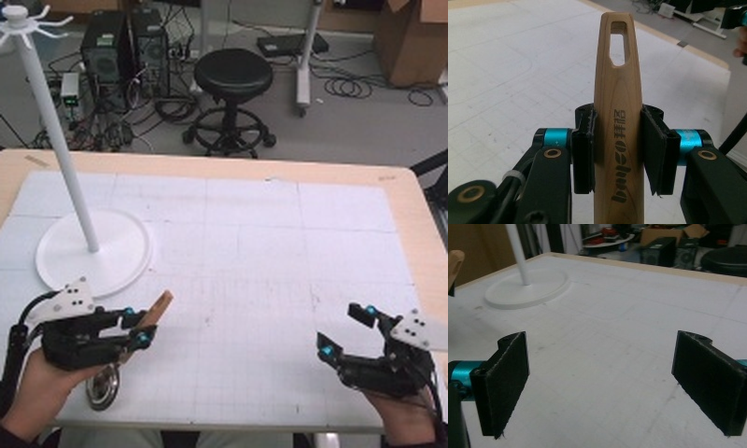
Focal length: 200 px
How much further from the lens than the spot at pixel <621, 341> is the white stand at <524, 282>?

From the viewpoint, the white stand at <524, 282> is farther than the spot at pixel <621, 341> by approximately 174 mm.

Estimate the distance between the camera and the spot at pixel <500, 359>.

From the lens, the spot at pixel <500, 359> is about 71 mm away.

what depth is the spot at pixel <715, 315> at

Relative to the camera, the spot at pixel <715, 315> sits at a depth of 335 mm.

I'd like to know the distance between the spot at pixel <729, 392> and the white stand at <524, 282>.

From the spot at pixel <729, 392> to the white stand at <524, 282> it is 483 mm.

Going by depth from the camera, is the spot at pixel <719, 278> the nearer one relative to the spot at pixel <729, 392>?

no

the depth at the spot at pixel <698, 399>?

In this image, the depth of the spot at pixel <698, 399> is roughly 90 mm.

